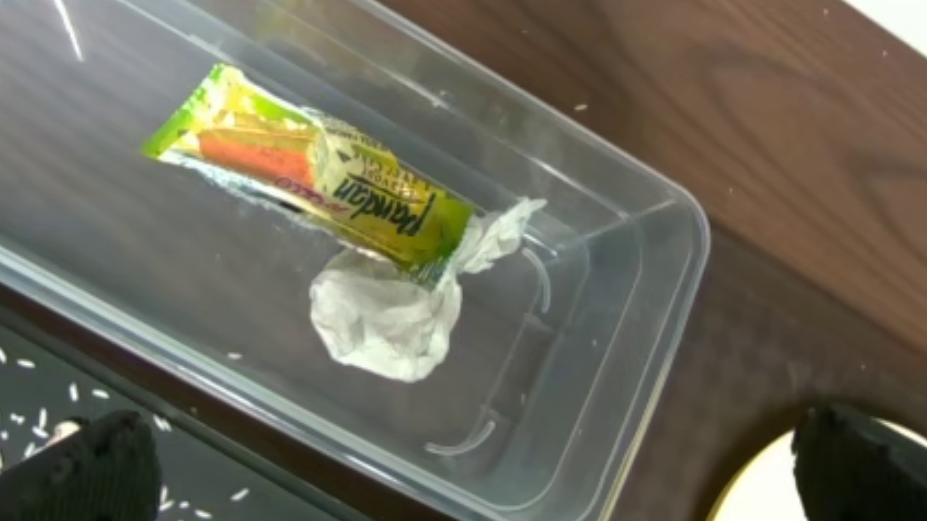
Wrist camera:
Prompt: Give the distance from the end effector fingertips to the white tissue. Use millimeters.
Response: approx 194 millimeters

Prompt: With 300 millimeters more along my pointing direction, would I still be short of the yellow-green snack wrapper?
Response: Nope

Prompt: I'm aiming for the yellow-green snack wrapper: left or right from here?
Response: Left, as far as I can tell.

